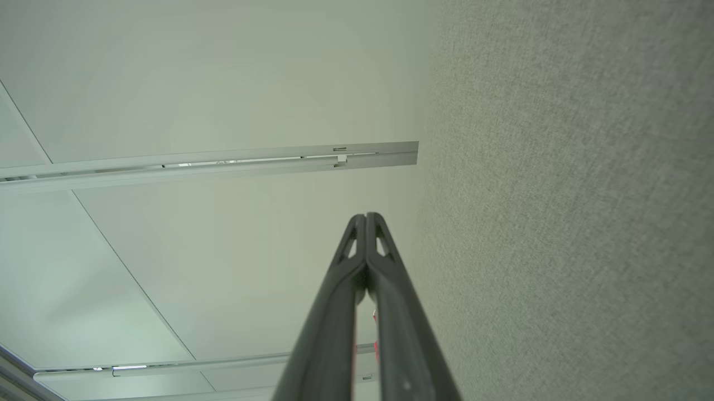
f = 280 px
shallower of the point at (181, 320) and the point at (162, 147): the point at (162, 147)
shallower of the point at (503, 316) and the point at (122, 304): the point at (503, 316)
shallower of the point at (547, 93) and the point at (255, 209): the point at (547, 93)
depth to the point at (525, 255): 18cm
3D distance between the point at (162, 147) and the point at (503, 316): 85cm
